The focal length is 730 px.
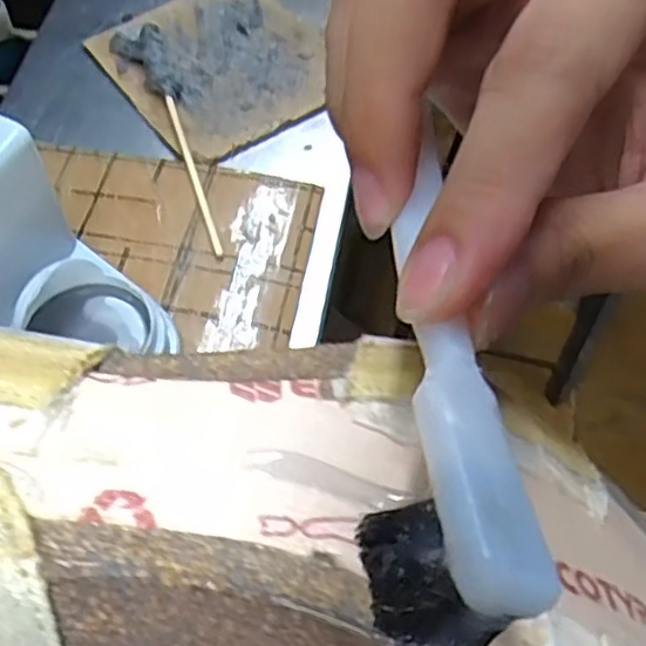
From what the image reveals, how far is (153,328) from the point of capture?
1.156 feet

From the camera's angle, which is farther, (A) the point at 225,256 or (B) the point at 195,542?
(A) the point at 225,256

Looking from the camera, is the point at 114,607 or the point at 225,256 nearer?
the point at 114,607

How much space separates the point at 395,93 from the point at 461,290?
3.7 centimetres

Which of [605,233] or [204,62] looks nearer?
[605,233]

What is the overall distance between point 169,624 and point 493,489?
4.7 cm

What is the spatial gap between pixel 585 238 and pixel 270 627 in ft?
0.288

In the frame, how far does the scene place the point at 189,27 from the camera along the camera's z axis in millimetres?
534

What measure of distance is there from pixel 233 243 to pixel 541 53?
310 millimetres

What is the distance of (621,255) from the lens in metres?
0.137

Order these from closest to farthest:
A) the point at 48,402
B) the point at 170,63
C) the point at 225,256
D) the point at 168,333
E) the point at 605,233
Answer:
1. the point at 48,402
2. the point at 605,233
3. the point at 168,333
4. the point at 225,256
5. the point at 170,63

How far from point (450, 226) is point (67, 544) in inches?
2.96

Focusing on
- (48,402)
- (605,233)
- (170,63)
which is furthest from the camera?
(170,63)

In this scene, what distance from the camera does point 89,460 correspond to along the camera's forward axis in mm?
105

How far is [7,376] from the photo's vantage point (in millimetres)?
112

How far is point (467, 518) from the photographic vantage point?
0.092 metres

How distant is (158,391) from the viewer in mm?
121

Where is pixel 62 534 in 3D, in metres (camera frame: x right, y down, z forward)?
(-0.036, 0.029, 0.095)

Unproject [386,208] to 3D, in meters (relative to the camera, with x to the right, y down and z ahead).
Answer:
(0.011, -0.020, 0.142)

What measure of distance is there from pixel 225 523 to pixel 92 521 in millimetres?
19

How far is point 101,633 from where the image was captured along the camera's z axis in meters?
0.091

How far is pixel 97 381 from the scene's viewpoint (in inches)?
4.67

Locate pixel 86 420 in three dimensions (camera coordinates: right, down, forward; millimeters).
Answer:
(-37, 15, 111)
